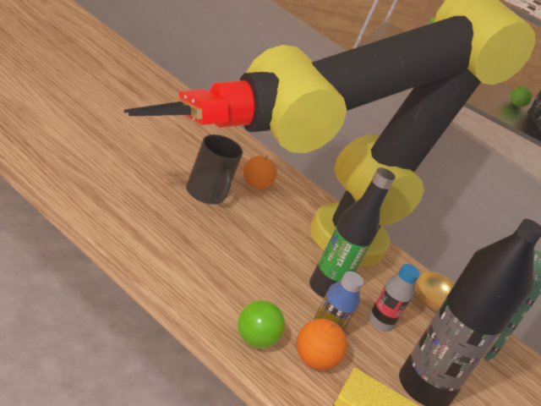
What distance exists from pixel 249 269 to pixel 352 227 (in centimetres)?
18.0

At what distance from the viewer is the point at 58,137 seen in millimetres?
1400

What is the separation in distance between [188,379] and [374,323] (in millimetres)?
1103

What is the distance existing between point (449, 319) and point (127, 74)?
0.862 metres

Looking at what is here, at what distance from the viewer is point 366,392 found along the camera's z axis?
1.128m

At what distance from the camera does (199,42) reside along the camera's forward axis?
6.687 feet

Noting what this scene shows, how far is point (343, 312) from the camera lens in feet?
3.898

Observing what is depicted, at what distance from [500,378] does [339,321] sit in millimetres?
299

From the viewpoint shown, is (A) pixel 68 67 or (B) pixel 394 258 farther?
(A) pixel 68 67

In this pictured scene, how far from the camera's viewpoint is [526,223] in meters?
1.057

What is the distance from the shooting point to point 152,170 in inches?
55.90

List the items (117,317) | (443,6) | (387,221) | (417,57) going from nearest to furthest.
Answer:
(417,57) < (443,6) < (387,221) < (117,317)

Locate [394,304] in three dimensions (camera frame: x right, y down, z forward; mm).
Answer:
(189, 156, 1260)

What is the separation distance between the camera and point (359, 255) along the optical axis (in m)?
1.257

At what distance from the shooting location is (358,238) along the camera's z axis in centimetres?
123.5

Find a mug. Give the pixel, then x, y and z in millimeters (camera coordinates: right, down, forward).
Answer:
[214,169], at (-93, -55, 1359)

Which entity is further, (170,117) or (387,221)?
(170,117)

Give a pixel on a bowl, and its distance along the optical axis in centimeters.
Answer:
(433, 288), 142.1 centimeters

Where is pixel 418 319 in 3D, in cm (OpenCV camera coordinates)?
(24.3, 19.0, 134.8)
